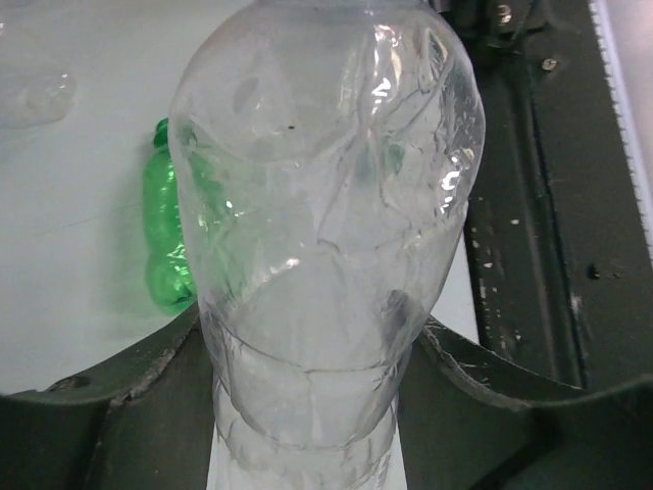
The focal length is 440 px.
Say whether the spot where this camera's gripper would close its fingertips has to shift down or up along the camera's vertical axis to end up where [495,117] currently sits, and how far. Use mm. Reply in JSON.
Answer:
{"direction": "up", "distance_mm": 117}

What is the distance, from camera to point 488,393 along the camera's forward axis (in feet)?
0.212

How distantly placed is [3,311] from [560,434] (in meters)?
0.434

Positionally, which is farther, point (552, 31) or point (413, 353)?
point (552, 31)

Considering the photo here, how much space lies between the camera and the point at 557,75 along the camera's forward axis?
34.3 cm

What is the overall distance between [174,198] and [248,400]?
252 mm

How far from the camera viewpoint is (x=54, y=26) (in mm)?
410

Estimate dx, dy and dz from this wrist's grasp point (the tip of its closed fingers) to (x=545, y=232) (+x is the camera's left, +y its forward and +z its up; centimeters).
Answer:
(-16.6, 17.4, 2.7)

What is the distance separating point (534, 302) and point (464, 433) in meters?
0.278

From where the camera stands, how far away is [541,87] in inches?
13.51

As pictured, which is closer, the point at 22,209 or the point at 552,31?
the point at 552,31

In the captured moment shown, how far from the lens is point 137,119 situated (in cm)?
38.1

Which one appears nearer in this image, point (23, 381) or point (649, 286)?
point (649, 286)

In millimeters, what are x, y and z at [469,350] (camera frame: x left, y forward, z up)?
(-30, 92, -22)

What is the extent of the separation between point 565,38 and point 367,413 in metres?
0.374

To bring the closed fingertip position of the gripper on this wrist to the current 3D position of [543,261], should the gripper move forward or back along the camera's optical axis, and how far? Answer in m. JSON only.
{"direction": "forward", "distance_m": 0.171}

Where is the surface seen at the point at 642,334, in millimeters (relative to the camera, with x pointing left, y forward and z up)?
(-216, 303, -61)

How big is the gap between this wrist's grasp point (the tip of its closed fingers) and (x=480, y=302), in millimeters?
210

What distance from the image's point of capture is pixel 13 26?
0.416 metres

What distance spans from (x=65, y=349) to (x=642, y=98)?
493 millimetres

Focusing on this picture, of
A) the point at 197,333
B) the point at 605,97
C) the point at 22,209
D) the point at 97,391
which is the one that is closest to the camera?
the point at 97,391

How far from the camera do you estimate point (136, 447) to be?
2.64 inches

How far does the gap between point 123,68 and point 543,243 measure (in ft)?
1.259

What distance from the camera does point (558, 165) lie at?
1.081ft

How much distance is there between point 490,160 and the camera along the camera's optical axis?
33.9 cm

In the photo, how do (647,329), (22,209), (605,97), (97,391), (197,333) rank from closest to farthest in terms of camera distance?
(97,391) < (197,333) < (647,329) < (605,97) < (22,209)

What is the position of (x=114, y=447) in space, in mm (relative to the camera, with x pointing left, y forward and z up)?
(30, 60, -28)
